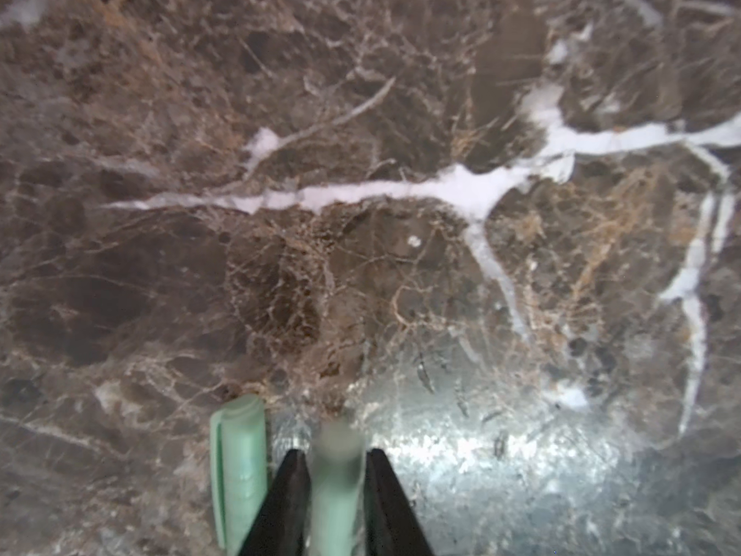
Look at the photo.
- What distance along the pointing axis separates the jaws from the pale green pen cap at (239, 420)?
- 1.1 centimetres.
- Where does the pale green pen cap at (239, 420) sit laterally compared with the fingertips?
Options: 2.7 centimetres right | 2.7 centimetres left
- 2.7 centimetres left
